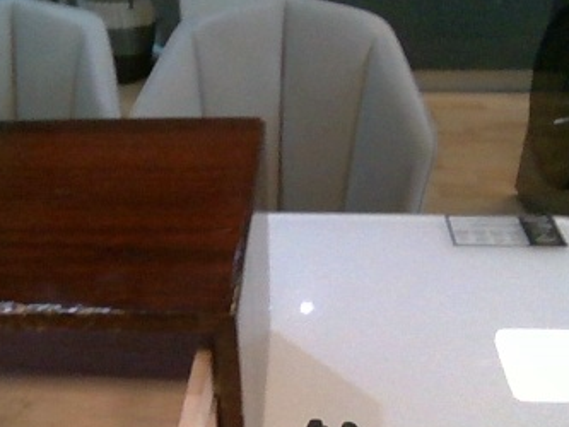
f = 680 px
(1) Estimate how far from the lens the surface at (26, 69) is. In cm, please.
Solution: Roughly 118.9 centimetres.
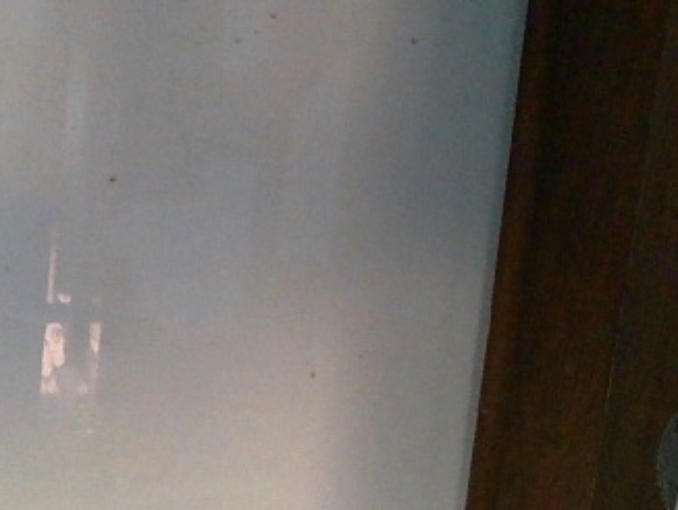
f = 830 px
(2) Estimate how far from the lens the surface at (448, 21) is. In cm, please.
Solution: Roughly 25.8 centimetres.
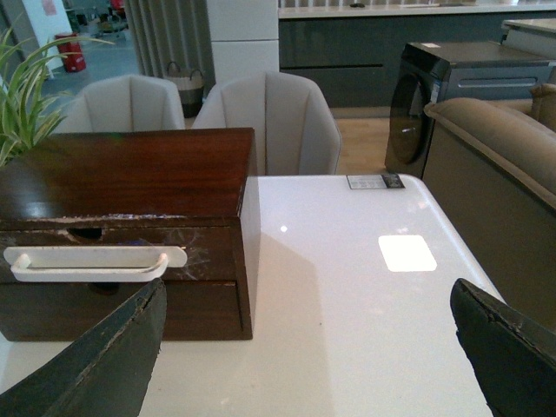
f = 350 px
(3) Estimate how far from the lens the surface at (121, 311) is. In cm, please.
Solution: Roughly 8.3 centimetres.
